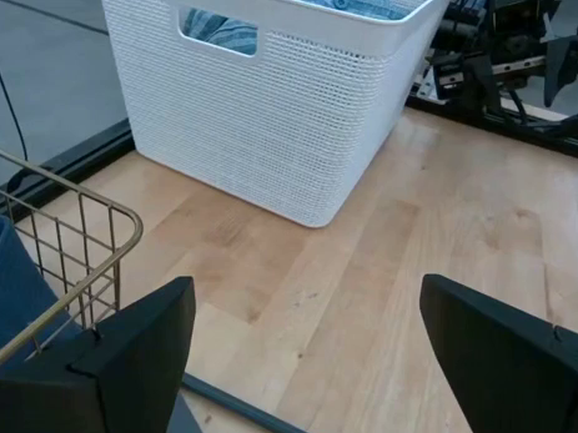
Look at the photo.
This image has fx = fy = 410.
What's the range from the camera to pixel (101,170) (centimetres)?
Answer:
45.9 centimetres
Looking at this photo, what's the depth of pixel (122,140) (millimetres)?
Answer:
476 millimetres
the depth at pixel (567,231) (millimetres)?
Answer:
506 millimetres
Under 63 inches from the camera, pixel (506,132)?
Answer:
yes
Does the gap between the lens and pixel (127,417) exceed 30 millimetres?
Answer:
yes
